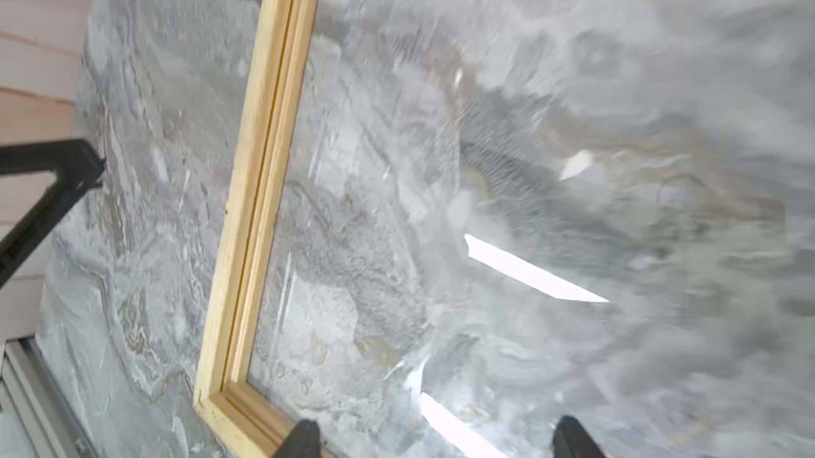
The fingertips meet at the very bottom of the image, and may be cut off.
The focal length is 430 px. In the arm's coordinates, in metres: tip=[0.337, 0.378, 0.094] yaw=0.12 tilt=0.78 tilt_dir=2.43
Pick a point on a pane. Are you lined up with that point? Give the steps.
Pane: pixel (684, 158)
Spot straight below the gripper: (547, 356)
Offset right in the picture ≈ 0.047 m
Offset up in the picture ≈ 0.065 m
Picture right, in the arm's axes = (cos(yaw), sin(yaw)) = (cos(0.12), sin(0.12)) = (0.993, 0.120)
Picture up, in the arm's axes = (-sin(yaw), cos(yaw)) = (-0.120, 0.993)
Move = offset right × picture right + offset up × picture up = 0.047 × (0.993, 0.120) + 0.065 × (-0.120, 0.993) = (0.039, 0.070) m
Goal = tip + move = (0.337, 0.378) + (0.039, 0.070) = (0.376, 0.448) m
Length of the move = √(0.039² + 0.070²) = 0.080 m
Lined up (within 0.02 m)? 0.080 ≥ 0.02, so no
